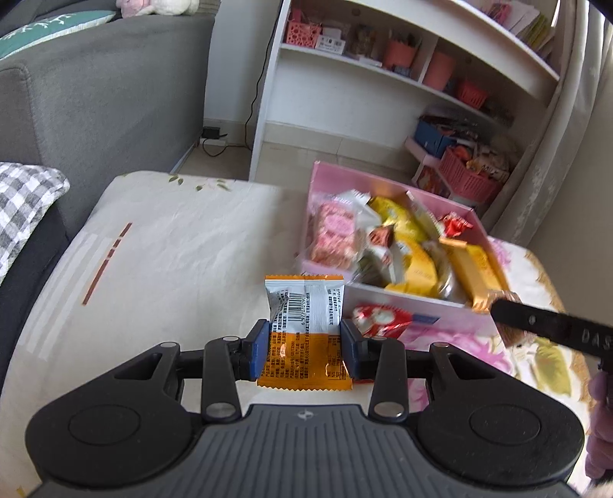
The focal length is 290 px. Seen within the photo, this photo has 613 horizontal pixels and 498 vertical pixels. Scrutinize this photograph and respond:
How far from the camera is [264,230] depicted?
310mm

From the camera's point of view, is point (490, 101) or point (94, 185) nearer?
point (94, 185)

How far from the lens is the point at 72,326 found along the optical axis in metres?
0.18

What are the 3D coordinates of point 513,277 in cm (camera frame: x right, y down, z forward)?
(34.3, 2.7, 37.4)

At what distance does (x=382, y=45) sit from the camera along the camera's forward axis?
787 mm

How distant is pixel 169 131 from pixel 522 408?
2.754 ft

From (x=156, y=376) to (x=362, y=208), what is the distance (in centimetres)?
25.8

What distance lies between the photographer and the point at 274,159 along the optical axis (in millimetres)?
1065

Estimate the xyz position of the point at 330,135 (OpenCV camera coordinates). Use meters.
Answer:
(0.115, -0.536, 1.137)

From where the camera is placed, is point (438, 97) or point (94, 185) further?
point (438, 97)

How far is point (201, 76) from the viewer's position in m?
0.78

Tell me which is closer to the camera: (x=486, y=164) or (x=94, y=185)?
(x=94, y=185)

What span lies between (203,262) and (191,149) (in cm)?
83.6

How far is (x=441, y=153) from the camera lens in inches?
38.27

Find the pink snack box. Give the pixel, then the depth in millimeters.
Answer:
(422,310), 243 millimeters

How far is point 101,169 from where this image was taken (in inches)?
15.24

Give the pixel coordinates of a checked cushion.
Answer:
(23,203)

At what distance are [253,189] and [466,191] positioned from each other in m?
0.84

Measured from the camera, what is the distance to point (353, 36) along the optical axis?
769mm

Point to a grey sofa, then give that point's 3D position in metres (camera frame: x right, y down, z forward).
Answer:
[96,96], at (-0.324, -0.256, 0.299)
